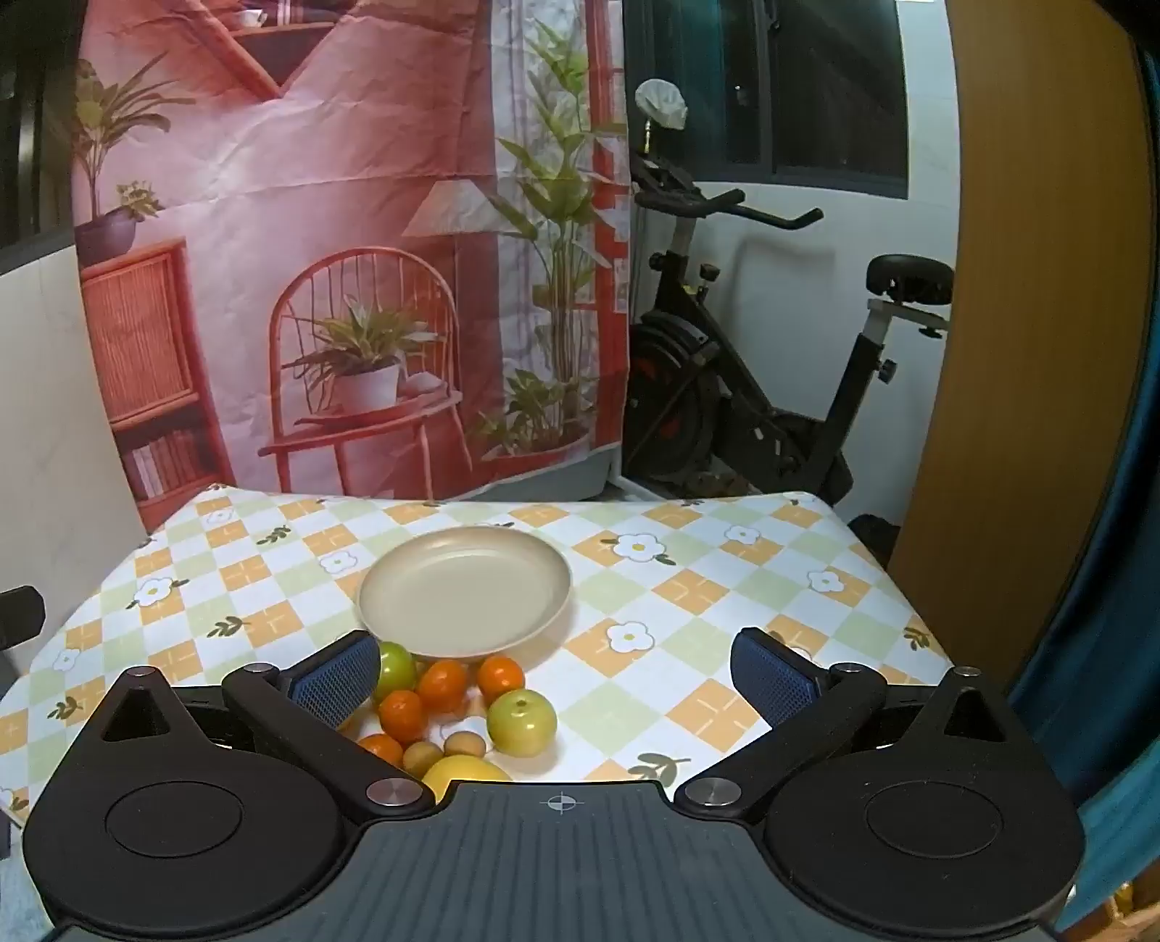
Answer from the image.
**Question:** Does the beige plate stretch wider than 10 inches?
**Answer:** no

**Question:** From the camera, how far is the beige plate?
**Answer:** 19.9 inches

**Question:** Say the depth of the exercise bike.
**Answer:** 56.7 inches

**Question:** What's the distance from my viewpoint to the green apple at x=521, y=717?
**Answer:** 13.2 inches

